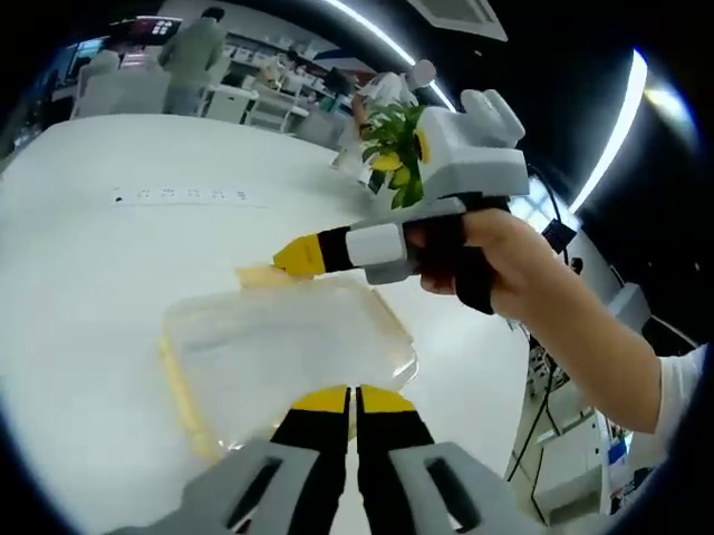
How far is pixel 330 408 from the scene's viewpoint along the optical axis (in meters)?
0.087

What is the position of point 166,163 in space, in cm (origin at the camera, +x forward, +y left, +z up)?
(29.1, 34.1, 20.7)

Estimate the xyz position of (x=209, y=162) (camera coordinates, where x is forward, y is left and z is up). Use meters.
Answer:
(0.369, 0.290, 0.231)

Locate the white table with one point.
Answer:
(89, 256)

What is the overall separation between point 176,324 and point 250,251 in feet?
0.449

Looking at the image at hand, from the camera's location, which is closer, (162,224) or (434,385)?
(162,224)

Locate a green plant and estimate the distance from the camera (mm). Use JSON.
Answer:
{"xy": [396, 146], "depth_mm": 436}

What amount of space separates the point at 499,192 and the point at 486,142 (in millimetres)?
33

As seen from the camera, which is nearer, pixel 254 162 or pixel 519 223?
pixel 519 223

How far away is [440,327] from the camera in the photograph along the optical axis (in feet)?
1.239

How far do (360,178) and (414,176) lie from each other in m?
0.396

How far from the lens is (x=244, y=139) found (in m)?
0.563

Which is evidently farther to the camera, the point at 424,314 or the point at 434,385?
the point at 424,314

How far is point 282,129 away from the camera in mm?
2361

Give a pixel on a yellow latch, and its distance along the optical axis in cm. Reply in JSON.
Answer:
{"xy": [179, 390], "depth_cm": 12.1}

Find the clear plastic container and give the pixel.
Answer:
(286, 351)

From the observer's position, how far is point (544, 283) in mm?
100

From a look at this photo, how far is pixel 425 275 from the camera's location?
15.5 cm

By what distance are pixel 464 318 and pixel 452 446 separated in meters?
0.456

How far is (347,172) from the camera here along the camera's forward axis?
757 mm

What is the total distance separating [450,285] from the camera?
0.154 metres
